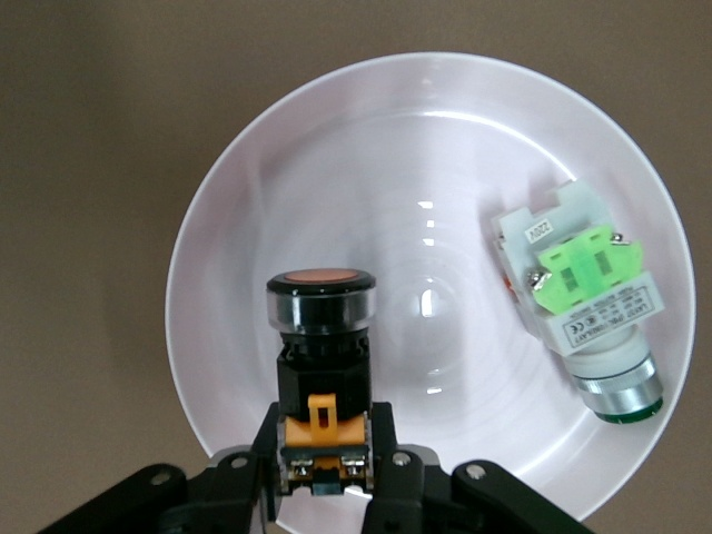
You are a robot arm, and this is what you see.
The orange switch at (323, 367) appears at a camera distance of 0.125 m.
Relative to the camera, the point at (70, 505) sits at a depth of 0.181 m.
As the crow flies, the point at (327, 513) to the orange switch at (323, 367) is 0.080 m.
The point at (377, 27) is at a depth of 0.156 m.
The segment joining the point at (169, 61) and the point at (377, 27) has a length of 0.078 m.
